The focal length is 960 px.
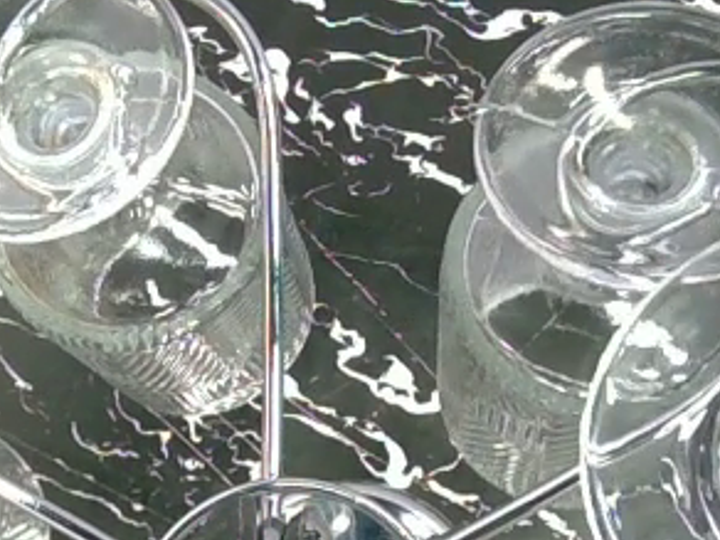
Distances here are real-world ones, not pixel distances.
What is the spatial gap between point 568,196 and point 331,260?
0.363 meters

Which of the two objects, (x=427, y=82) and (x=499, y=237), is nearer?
(x=499, y=237)

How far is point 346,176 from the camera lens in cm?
54.7

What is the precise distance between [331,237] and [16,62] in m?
0.361

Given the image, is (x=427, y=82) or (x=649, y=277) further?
(x=427, y=82)

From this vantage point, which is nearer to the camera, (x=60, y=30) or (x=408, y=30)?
(x=60, y=30)

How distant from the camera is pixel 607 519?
5.94 inches

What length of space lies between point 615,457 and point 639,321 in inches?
0.94

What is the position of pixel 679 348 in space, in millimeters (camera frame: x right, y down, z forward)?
(52, 13, 160)

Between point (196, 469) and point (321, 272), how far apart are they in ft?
0.413

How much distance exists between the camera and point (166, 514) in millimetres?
479

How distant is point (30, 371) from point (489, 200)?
39.5 centimetres

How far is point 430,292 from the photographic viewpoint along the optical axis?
52.2 centimetres

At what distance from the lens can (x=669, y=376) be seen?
0.519 feet

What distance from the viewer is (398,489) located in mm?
485

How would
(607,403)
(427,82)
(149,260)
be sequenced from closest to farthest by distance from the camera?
(607,403) → (149,260) → (427,82)

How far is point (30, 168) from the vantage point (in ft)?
0.562

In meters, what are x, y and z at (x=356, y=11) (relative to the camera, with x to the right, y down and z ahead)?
(-0.004, -0.148, 0.584)

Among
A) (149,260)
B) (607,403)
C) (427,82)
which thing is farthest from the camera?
(427,82)

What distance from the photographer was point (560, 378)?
185mm

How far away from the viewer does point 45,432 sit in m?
0.494

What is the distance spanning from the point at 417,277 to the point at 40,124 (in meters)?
0.364

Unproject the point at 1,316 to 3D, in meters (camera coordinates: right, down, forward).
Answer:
(-0.198, 0.025, 0.517)
